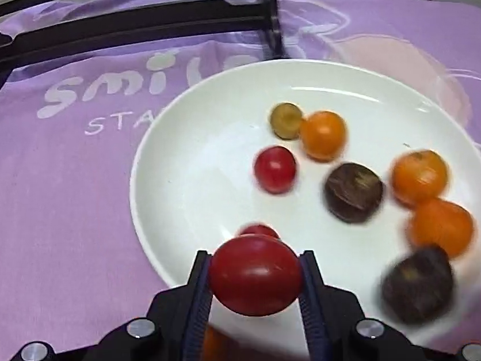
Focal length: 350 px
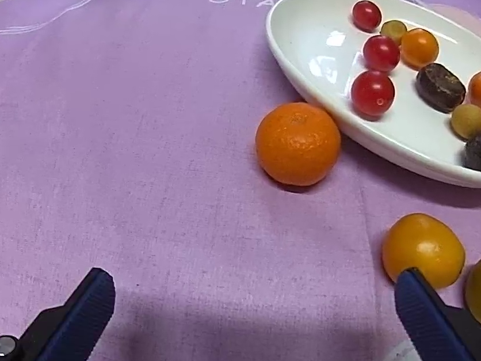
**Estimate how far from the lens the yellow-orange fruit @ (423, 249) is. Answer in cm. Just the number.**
14.2

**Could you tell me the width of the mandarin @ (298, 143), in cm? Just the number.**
4.5

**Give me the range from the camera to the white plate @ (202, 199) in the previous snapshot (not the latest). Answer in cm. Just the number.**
24.1

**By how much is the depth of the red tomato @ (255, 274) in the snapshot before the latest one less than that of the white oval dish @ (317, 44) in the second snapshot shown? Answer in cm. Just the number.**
17.8

